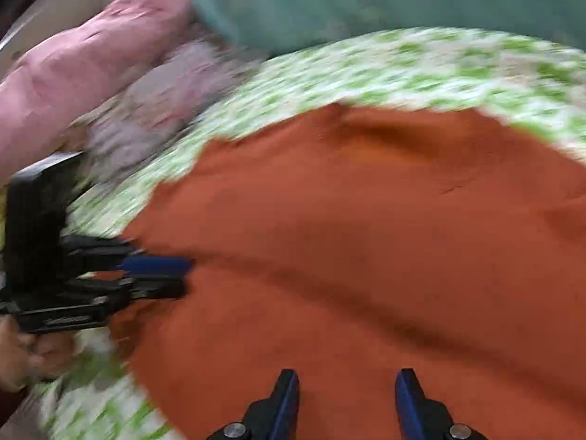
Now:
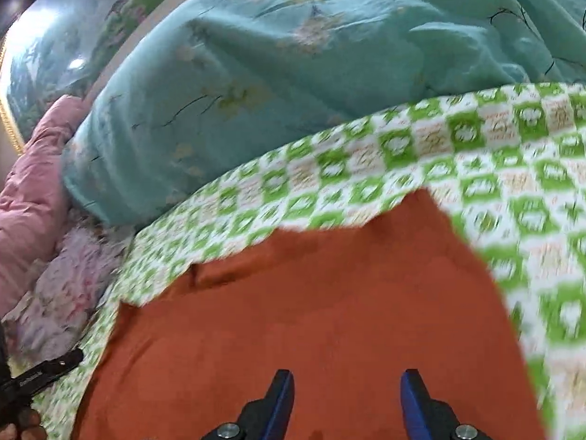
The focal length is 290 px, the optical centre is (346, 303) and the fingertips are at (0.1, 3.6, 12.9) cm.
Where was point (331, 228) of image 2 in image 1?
[539, 141]
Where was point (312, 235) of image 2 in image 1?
[514, 136]
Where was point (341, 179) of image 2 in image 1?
[561, 99]
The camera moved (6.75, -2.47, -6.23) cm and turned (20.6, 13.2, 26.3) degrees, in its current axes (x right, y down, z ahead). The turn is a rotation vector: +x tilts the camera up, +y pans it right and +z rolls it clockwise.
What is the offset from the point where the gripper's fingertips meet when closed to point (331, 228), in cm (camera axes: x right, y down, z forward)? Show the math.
Match in image 1: (539, 141)
Lens distortion: too large to triangulate
Depth ≈ 26.8 cm
Right of the camera ≈ -1.4 cm
Down from the camera ≈ -7.1 cm
Offset = (right, down, depth) − fingertips = (-1.4, -7.1, 26.8) − (0.1, 3.6, 12.9) = (-1.5, -10.7, 13.9) cm
If I closed now, would that point be between the fingertips? no
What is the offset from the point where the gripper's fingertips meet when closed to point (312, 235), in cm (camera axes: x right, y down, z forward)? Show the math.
Match in image 1: (514, 136)
Lens distortion: too large to triangulate
Depth ≈ 26.9 cm
Right of the camera ≈ -3.3 cm
Down from the camera ≈ -6.4 cm
Offset = (right, down, depth) − fingertips = (-3.3, -6.4, 26.9) − (0.1, 3.6, 12.9) = (-3.4, -10.0, 14.0) cm
If I closed now, would that point be between the fingertips? no
